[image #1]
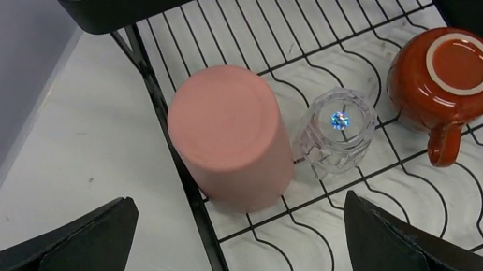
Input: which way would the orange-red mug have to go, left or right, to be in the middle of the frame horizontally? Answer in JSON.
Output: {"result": "left"}
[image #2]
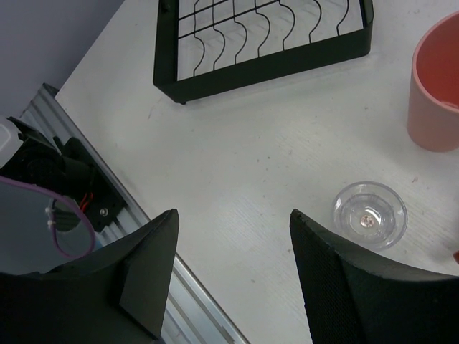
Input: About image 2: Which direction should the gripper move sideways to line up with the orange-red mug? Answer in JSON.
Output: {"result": "right"}
